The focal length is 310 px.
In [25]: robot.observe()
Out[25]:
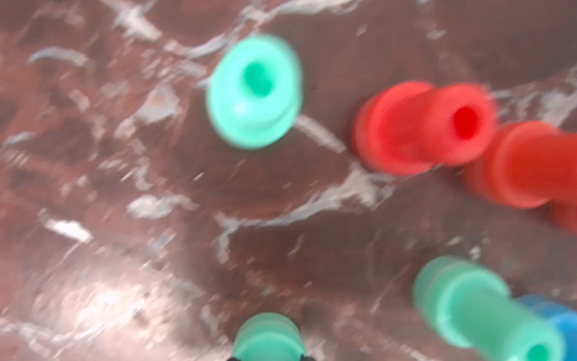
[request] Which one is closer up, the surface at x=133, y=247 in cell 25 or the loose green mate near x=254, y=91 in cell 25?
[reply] The loose green mate near x=254, y=91 in cell 25.
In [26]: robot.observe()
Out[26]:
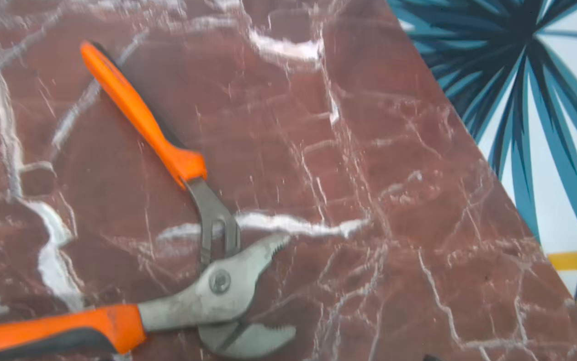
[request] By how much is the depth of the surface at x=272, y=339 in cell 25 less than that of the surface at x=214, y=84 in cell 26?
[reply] 5.3 inches.
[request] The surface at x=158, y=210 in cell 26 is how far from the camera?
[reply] Around 6.9 inches.
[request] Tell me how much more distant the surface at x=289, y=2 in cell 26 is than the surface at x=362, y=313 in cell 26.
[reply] Around 4.7 inches.
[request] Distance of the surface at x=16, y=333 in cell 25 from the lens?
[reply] Around 3.9 inches.
